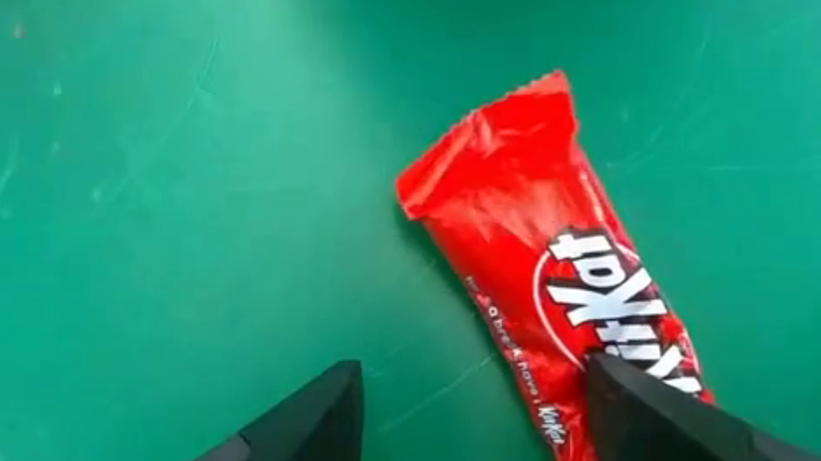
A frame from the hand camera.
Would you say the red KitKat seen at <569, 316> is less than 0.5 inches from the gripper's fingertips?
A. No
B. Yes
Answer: A. No
